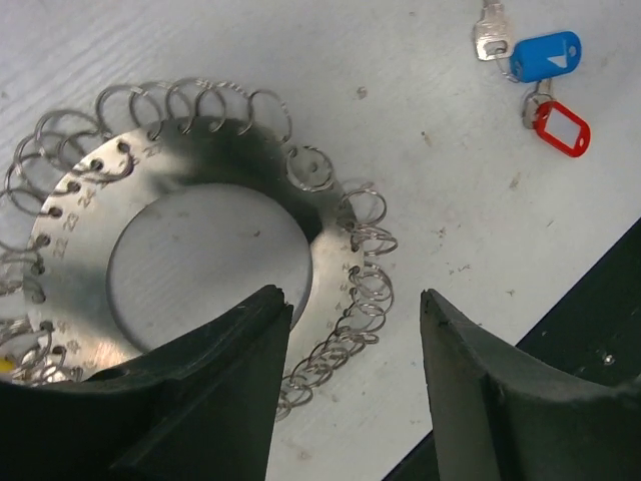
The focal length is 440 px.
(1) Hit the blue tag @ column 547, row 55 sideways toward the nearest side edge of the frame. Which way is that, right or left? Return JSON.
Solution: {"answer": "right"}
(2) In the camera's view, shifting the gripper which way, left or right, would narrow the sideways gap to the blue tag @ column 547, row 55? Return JSON.
Solution: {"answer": "right"}
(3) To back away from the red tag @ column 561, row 127, should the gripper move toward the left or right side of the image? Return JSON.
Solution: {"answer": "left"}
(4) Which side of the small silver key @ column 494, row 35 do I nudge, left or right, so it ends up closer to the middle of the image? Return JSON.
Solution: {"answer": "right"}
(5) If a conveyor moved the red tag @ column 561, row 127 sideways until it reached the gripper, would it carry the red tag @ column 561, row 127 left or right in the camera image? Return JSON.
Solution: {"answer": "left"}
